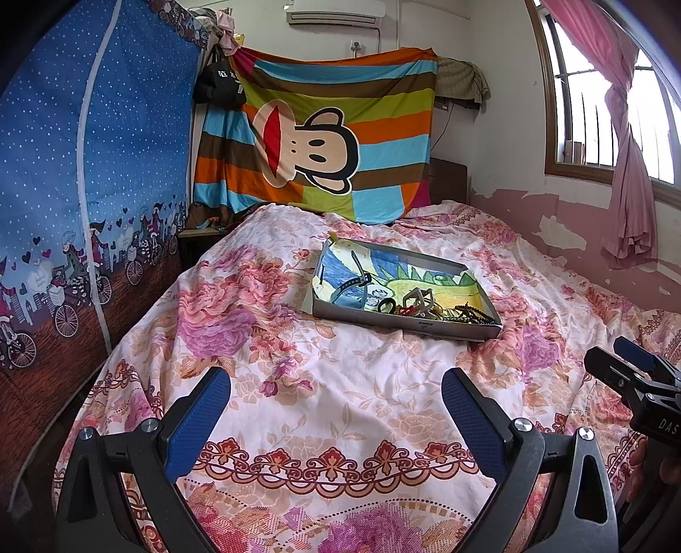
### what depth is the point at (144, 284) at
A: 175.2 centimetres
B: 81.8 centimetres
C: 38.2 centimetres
B

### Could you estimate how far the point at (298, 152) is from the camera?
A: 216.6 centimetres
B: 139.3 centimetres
B

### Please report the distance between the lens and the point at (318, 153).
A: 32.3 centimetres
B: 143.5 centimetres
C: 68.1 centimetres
B

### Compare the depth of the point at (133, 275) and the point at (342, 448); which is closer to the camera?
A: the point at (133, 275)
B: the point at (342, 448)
B

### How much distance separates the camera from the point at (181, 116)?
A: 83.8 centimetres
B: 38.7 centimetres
A

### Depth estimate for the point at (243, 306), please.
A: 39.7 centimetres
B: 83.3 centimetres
A

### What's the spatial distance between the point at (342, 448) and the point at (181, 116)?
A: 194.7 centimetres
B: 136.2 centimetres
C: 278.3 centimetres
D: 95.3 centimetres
B

